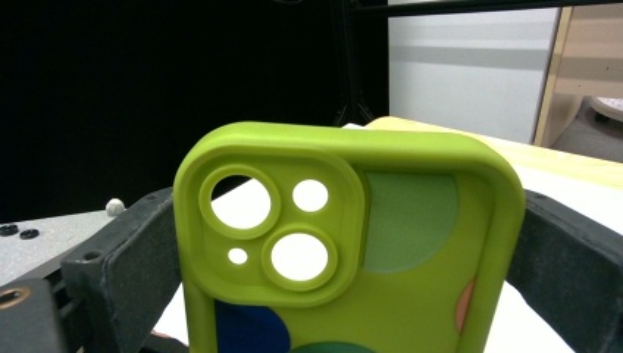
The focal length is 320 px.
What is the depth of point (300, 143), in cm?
6.4
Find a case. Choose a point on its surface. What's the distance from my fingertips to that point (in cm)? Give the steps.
Where the fingertips would meet: pixel (335, 200), depth ≈ 11.2 cm
Case: pixel (346, 249), depth ≈ 7.2 cm
Ahead = object depth - fingertip depth = 7.2 - 11.2 = -4.0 cm
Right of the fingertips ≈ -0.1 cm
Down from the fingertips ≈ 0.8 cm
Straight-line distance = √(ahead² + right² + down²) = √((-4.0)² + (-0.1)² + 0.8²) = 4.1 cm
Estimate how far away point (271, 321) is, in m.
0.081
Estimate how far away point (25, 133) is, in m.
0.777
